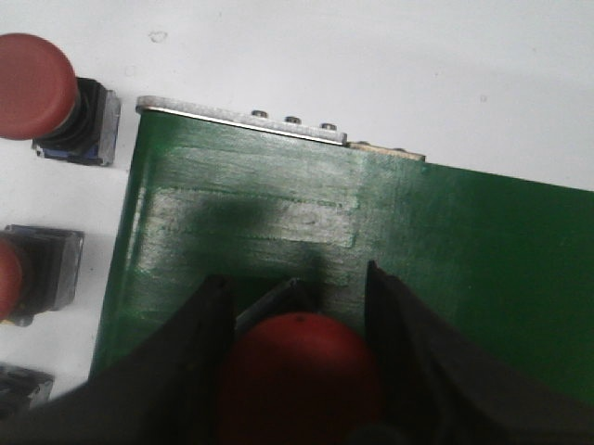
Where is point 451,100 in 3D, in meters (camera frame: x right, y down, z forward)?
(0.086, -0.057, 0.257)

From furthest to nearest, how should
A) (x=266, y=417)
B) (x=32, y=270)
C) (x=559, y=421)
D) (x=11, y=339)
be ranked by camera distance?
(x=11, y=339), (x=32, y=270), (x=266, y=417), (x=559, y=421)

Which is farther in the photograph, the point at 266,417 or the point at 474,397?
the point at 266,417

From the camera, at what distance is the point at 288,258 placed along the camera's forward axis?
0.171 meters

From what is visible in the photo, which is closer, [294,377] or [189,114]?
[294,377]

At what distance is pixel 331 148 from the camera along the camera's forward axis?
0.574 feet

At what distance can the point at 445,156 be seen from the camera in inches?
10.01

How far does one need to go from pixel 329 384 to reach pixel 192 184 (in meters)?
0.094

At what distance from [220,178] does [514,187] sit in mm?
116

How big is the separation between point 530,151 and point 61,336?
0.268 meters

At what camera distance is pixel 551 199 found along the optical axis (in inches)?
7.23

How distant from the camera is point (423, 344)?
89mm

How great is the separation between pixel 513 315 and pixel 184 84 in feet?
0.622

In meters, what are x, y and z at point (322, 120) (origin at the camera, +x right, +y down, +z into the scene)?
(0.013, -0.044, 0.248)

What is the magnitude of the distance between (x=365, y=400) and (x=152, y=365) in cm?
5.1

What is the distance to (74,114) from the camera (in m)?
0.182

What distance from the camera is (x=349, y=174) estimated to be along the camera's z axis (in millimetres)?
176

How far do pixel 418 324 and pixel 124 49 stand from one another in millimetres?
212

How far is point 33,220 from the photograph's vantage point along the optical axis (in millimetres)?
230

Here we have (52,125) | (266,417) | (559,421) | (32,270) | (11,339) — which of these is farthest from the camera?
(11,339)

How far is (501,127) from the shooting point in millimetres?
259

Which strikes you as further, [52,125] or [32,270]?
[32,270]

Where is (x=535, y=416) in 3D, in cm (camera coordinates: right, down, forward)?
(3.2, 2.9, 6.2)
